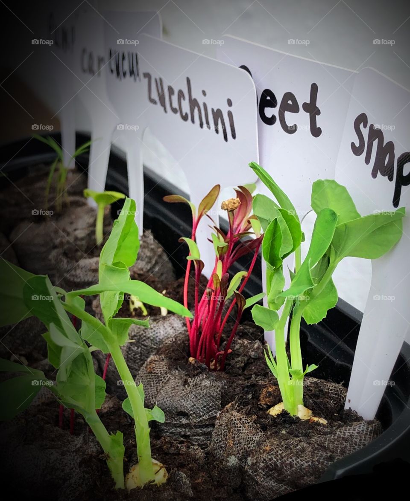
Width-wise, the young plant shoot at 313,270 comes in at 3.3cm.
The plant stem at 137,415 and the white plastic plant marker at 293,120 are 9.5cm apart.
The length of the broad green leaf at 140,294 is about 2.9cm.
